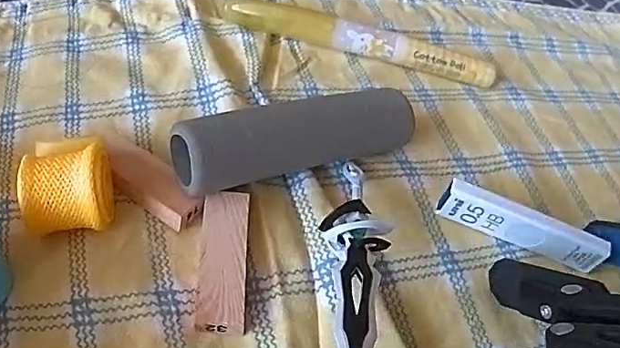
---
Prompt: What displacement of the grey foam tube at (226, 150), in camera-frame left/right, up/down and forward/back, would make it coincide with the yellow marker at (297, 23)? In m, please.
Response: Right: 0.015m, then up: 0.079m, then forward: 0.076m.

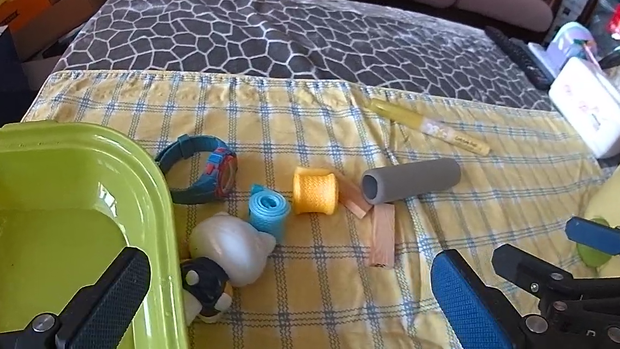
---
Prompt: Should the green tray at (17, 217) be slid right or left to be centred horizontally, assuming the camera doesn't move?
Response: Right.

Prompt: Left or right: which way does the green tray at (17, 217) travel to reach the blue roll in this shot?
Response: Right.

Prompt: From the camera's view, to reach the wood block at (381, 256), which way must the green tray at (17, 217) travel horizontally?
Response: Right.

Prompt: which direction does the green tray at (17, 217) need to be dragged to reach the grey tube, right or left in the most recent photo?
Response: Right.

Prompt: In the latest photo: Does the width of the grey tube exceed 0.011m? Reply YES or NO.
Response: YES.

